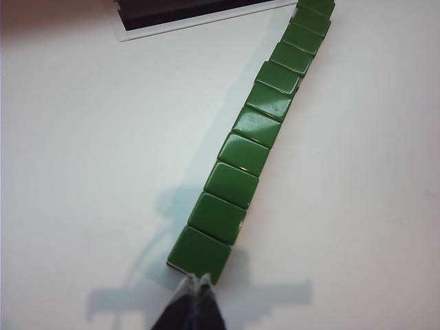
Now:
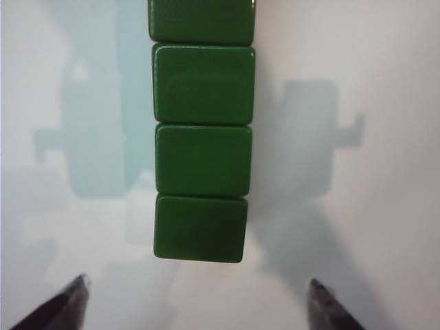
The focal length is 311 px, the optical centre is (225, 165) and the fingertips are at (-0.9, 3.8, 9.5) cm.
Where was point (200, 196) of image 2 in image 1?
[207, 234]
